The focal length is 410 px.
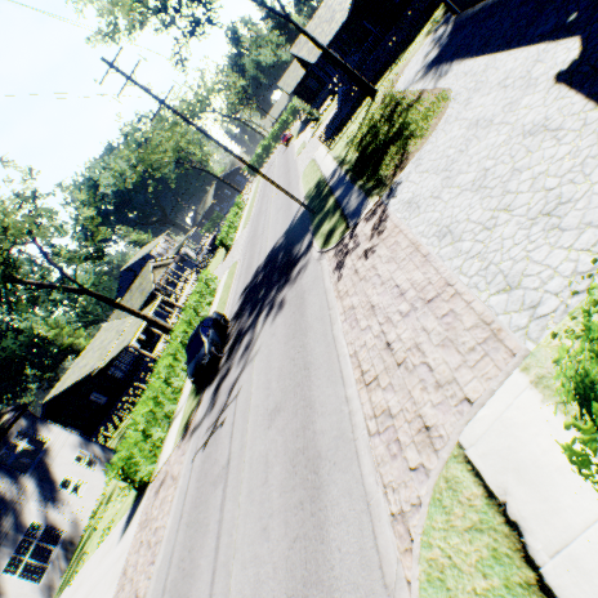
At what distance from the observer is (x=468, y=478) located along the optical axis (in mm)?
5608

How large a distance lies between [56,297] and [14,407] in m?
56.9

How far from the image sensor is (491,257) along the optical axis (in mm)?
7602

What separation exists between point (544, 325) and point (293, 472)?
6.49 meters

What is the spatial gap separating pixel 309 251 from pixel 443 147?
8.29 m

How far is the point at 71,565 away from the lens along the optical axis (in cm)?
2495

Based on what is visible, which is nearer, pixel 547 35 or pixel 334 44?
pixel 547 35

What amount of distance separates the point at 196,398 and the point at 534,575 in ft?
61.0

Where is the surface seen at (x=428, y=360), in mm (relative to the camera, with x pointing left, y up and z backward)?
(-2436, -1118, -7623)

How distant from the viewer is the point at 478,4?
57.9 feet

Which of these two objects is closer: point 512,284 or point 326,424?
point 512,284

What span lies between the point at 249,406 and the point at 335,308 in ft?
15.5

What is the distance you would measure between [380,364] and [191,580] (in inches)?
295

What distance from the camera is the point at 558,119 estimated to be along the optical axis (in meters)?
7.93

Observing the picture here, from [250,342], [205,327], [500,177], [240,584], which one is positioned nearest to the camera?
[500,177]

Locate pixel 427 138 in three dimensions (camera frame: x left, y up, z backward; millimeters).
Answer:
(-4645, 5798, -13961)

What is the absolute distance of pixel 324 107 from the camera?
52351 mm

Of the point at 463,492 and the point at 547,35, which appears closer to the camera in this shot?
the point at 463,492

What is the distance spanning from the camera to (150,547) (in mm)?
15361

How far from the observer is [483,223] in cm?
837

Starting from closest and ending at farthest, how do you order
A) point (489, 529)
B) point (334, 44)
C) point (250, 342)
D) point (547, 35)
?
point (489, 529) → point (547, 35) → point (250, 342) → point (334, 44)

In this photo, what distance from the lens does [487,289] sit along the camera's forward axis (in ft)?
23.8

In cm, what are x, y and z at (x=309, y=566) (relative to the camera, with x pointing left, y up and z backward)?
(-25, -459, -771)
